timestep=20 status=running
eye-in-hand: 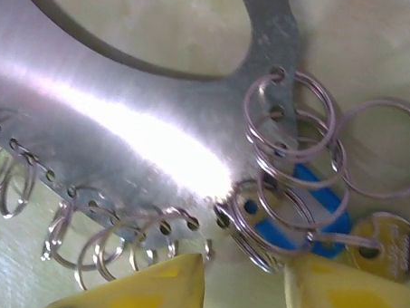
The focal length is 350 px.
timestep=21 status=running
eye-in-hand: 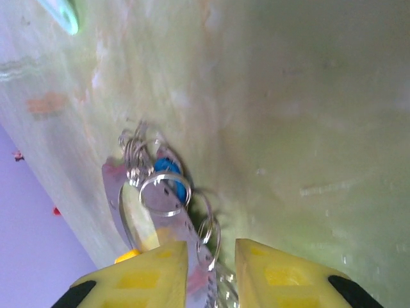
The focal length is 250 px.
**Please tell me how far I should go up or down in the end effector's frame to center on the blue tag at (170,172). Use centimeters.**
up by 1.6 centimetres

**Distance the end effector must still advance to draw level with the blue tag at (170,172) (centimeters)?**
3.2 centimetres

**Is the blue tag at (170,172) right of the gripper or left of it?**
left

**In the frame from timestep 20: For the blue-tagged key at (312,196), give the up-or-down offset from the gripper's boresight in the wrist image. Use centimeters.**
up by 1.8 centimetres

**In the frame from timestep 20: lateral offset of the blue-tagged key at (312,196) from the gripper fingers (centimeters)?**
right by 1.8 centimetres

